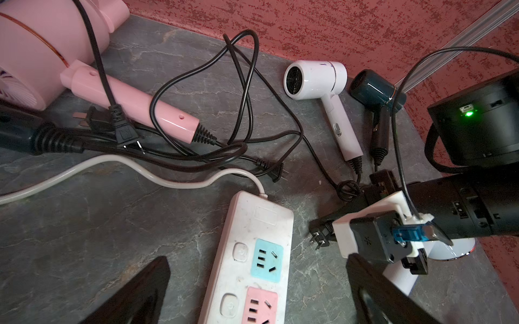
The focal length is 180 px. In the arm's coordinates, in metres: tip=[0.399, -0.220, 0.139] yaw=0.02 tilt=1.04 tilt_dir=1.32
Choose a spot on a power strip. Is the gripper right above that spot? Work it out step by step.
Power strip: pixel (246, 294)
Spot straight below the gripper: (215, 266)
Gap right in the picture ≈ 0.031 m
Gap up in the picture ≈ -0.022 m
Picture right, in the arm's axes = (cos(yaw), sin(yaw)) = (cos(0.02), sin(0.02)) = (1.000, 0.020)
Picture up, in the arm's axes = (-sin(yaw), cos(yaw)) = (-0.020, 1.000)
Move = gap right * picture right + gap up * picture up = 0.031 * (1.000, 0.020) + (-0.022) * (-0.020, 1.000) = (0.031, -0.021) m
Goal = tip + move = (0.399, -0.220) + (0.031, -0.021) = (0.430, -0.241) m
Distance to move = sqrt(0.031^2 + (-0.021)^2) = 0.037 m
Lined up (within 0.02 m)? 0.037 >= 0.02, so no
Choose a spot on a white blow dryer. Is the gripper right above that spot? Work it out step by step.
White blow dryer: pixel (314, 79)
Spot straight below the gripper: (215, 266)
Gap right in the picture ≈ 0.141 m
Gap up in the picture ≈ 0.278 m
Picture right, in the arm's axes = (cos(yaw), sin(yaw)) = (cos(0.02), sin(0.02)) = (1.000, 0.020)
Picture up, in the arm's axes = (-sin(yaw), cos(yaw)) = (-0.020, 1.000)
Move = gap right * picture right + gap up * picture up = 0.141 * (1.000, 0.020) + 0.278 * (-0.020, 1.000) = (0.135, 0.281) m
Goal = tip + move = (0.399, -0.220) + (0.135, 0.281) = (0.534, 0.061) m
Distance to move = sqrt(0.135^2 + 0.281^2) = 0.312 m
Lined up (within 0.02 m)? 0.312 >= 0.02, so no
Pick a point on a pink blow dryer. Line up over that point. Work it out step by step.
Pink blow dryer: pixel (46, 50)
Spot straight below the gripper: (215, 266)
Gap right in the picture ≈ -0.179 m
Gap up in the picture ≈ 0.162 m
Picture right, in the arm's axes = (cos(yaw), sin(yaw)) = (cos(0.02), sin(0.02)) = (1.000, 0.020)
Picture up, in the arm's axes = (-sin(yaw), cos(yaw)) = (-0.020, 1.000)
Move = gap right * picture right + gap up * picture up = -0.179 * (1.000, 0.020) + 0.162 * (-0.020, 1.000) = (-0.182, 0.158) m
Goal = tip + move = (0.399, -0.220) + (-0.182, 0.158) = (0.217, -0.062) m
Distance to move = sqrt((-0.182)^2 + 0.158^2) = 0.241 m
Lined up already (within 0.02 m)? 0.241 >= 0.02, so no
